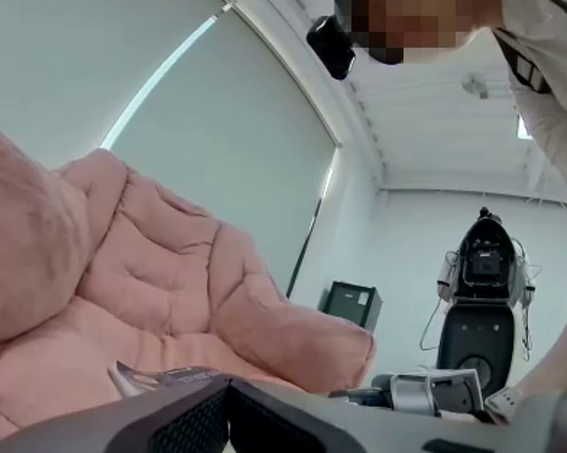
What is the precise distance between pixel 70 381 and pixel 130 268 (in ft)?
1.368

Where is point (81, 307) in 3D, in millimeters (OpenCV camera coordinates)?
(-308, 113, 229)

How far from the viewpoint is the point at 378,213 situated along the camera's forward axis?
10.135ft

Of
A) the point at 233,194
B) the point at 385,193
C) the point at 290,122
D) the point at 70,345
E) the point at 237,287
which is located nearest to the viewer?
the point at 70,345

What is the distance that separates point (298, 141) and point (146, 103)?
1314 millimetres

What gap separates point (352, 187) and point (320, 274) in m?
1.017

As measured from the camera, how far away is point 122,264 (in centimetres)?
42.3

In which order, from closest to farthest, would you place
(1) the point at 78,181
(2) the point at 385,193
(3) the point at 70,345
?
1. (3) the point at 70,345
2. (1) the point at 78,181
3. (2) the point at 385,193

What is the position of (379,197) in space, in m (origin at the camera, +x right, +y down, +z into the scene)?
(1.372, -0.436, 3.202)

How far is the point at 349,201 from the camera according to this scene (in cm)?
231.6

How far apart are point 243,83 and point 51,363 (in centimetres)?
177.0

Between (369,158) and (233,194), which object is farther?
(369,158)

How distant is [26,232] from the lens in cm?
8.5

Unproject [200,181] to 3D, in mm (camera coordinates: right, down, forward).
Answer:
(-457, -268, 1191)

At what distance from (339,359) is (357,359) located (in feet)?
0.107

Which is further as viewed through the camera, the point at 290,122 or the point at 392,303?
the point at 392,303

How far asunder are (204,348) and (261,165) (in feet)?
4.585

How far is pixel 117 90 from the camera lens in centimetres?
81.0

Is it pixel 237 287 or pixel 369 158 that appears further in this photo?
pixel 369 158

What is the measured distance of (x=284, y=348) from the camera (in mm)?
341

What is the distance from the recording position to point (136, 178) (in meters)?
0.596

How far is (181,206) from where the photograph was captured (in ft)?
2.204

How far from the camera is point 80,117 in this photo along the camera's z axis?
68.2 cm
